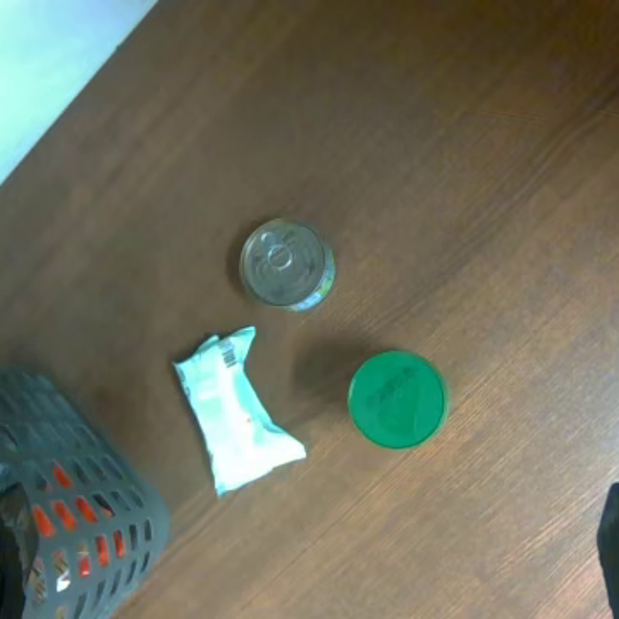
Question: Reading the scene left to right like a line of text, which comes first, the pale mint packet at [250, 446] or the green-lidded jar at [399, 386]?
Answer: The pale mint packet

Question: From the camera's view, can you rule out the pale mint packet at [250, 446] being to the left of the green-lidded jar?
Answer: No

